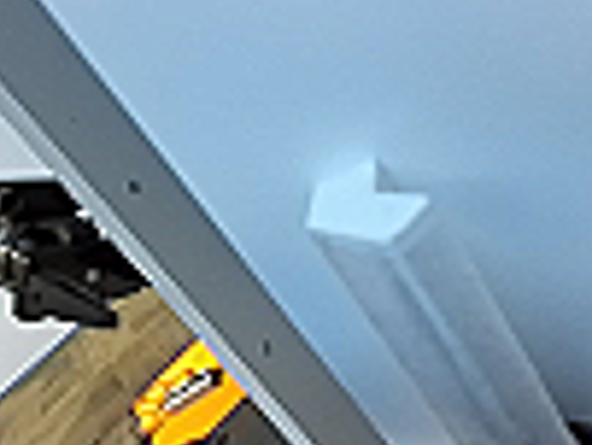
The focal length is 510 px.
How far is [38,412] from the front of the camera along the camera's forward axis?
8.964 feet

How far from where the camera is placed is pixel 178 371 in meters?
2.237

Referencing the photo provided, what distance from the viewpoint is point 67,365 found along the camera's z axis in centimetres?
299.1

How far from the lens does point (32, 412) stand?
2770mm

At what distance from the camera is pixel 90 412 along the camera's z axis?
94.88 inches

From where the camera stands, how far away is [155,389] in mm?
2238

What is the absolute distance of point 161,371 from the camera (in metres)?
2.348

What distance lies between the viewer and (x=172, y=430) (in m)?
1.962
